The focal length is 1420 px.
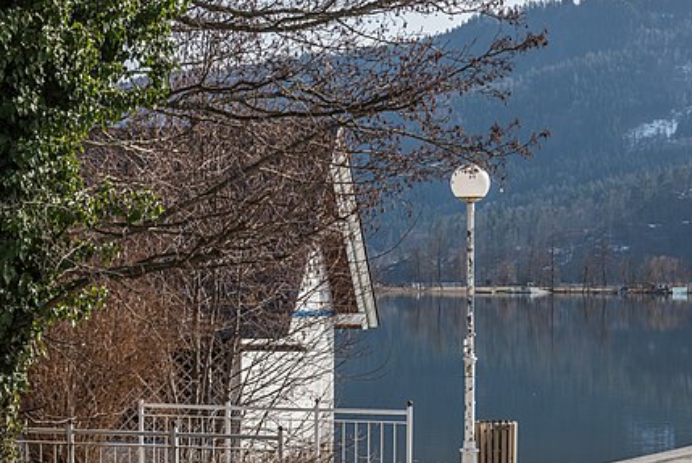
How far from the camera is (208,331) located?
71.0 feet

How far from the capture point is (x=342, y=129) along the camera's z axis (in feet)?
45.4

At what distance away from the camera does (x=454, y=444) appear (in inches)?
1677

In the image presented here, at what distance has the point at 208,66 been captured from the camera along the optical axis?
13828mm

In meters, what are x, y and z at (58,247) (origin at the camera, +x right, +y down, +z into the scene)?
(-2.56, 0.14, 12.54)

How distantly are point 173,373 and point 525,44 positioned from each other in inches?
389

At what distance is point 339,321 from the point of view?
1045 inches

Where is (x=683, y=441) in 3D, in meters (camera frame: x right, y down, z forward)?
(10.98, 6.84, 46.55)

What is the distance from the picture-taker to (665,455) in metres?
22.8

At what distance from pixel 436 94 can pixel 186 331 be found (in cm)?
846

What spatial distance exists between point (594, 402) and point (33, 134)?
49948 millimetres

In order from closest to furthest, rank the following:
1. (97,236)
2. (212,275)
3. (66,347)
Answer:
(97,236) < (66,347) < (212,275)

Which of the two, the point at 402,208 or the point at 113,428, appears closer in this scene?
the point at 402,208

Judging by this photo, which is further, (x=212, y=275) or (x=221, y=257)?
(x=212, y=275)

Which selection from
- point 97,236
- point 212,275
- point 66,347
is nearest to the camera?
point 97,236

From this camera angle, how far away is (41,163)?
1213 cm

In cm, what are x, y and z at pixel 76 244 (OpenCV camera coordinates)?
(-246, 12, 1285)

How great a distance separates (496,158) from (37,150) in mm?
4197

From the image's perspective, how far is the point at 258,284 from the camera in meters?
22.5

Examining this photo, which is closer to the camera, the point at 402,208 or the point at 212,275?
the point at 402,208

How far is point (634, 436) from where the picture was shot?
48.3 m

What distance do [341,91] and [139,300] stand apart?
6198mm

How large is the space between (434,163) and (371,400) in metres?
38.9
